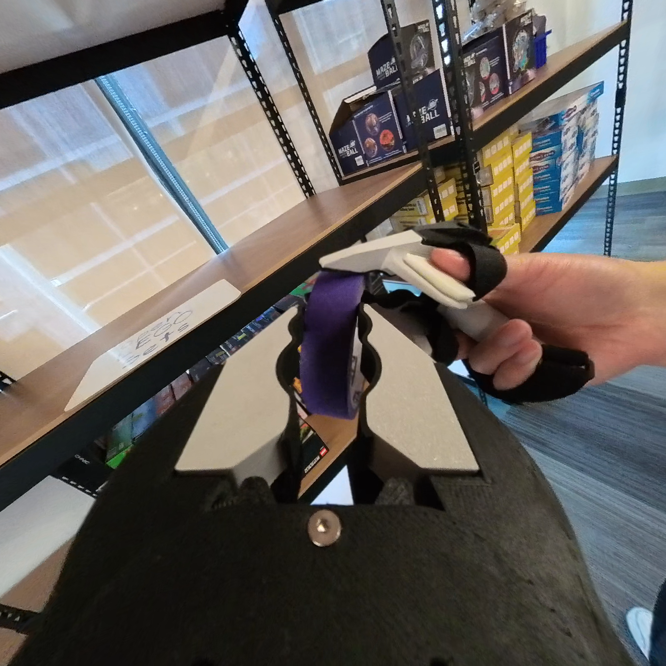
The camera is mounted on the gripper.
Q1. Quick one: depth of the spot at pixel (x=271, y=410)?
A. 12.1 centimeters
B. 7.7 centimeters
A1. B

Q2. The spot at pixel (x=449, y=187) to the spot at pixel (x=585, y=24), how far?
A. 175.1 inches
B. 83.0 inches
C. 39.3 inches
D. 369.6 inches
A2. B

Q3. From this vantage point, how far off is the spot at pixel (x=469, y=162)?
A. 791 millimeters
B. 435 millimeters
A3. A

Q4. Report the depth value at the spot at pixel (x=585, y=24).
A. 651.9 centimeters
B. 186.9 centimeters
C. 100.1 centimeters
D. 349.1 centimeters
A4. B

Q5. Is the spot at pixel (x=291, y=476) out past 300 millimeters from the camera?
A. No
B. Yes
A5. B

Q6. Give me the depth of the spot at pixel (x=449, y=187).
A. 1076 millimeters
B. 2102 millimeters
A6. A

